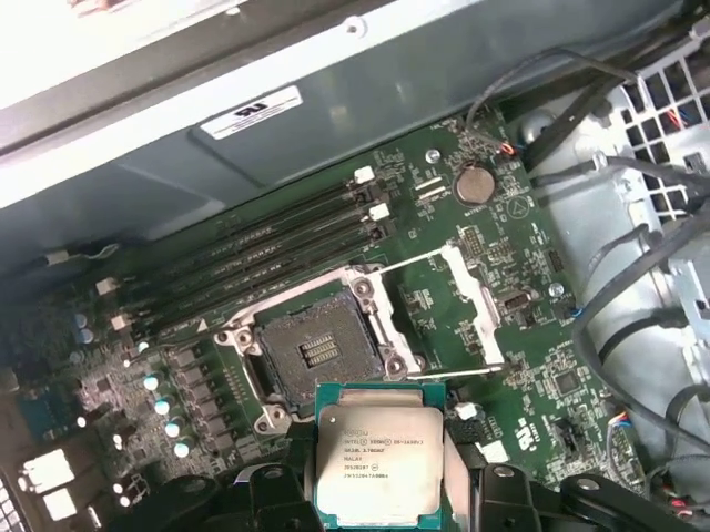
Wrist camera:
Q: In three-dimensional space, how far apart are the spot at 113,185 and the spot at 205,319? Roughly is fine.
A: 11 centimeters
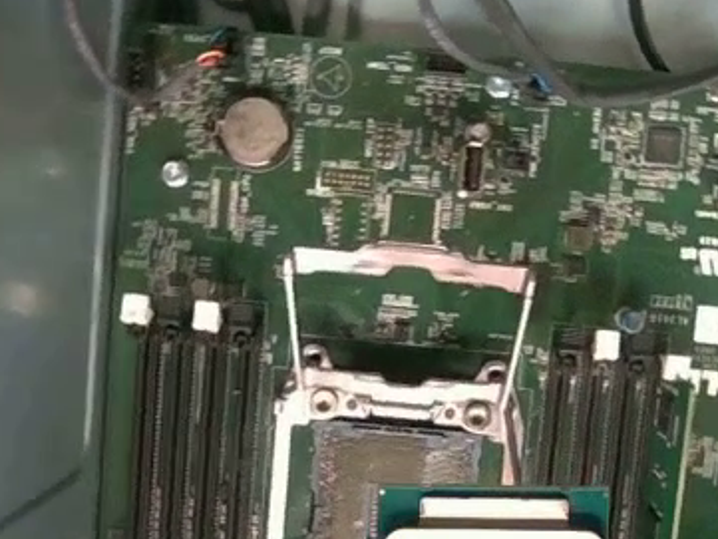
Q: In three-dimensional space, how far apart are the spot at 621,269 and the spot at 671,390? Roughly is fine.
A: 4 centimeters
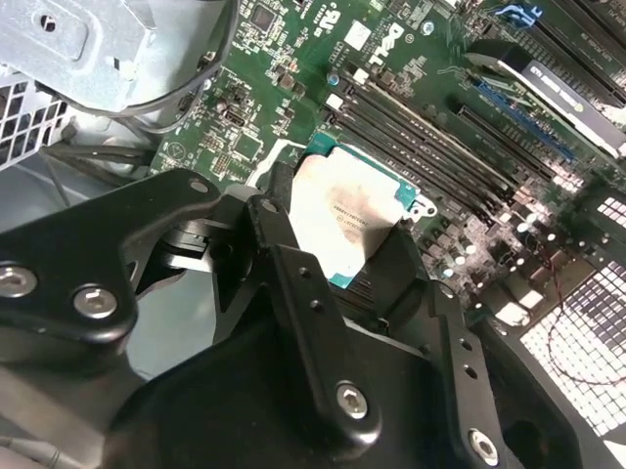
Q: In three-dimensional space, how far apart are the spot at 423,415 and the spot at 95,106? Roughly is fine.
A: 18 centimeters
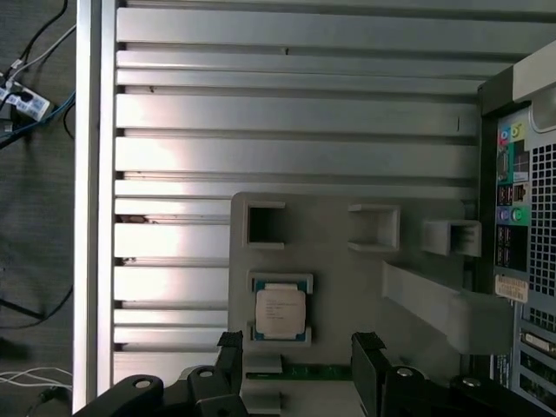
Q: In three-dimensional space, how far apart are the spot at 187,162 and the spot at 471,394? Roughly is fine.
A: 28 centimeters
